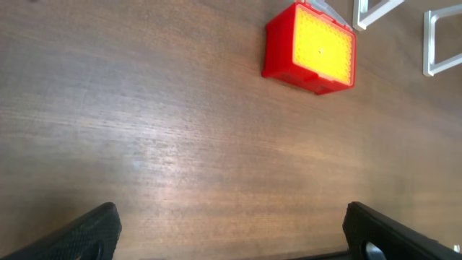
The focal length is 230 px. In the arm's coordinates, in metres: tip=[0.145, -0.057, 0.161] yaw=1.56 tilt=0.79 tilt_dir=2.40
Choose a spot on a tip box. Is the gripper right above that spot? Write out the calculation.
Tip box: at (312, 52)
Going straight down, the gripper lands at: (143, 176)
Error right in the image ≈ 0.187 m
Error up in the image ≈ 0.156 m
Image right, in the arm's axes = (cos(yaw), sin(yaw)) = (cos(1.56), sin(1.56)) = (0.011, 1.000)
Image up, in the arm's axes = (-sin(yaw), cos(yaw)) = (-1.000, 0.011)
Move = error right · image right + error up · image up = 0.187 · (0.011, 1.000) + 0.156 · (-1.000, 0.011) = (-0.154, 0.189) m
Goal = tip + move = (0.145, -0.057) + (-0.154, 0.189) = (-0.009, 0.132) m
Distance to move = √((-0.154)² + 0.189²) = 0.244 m
Lined up (within 0.02 m)? 0.244 ≥ 0.02, so no
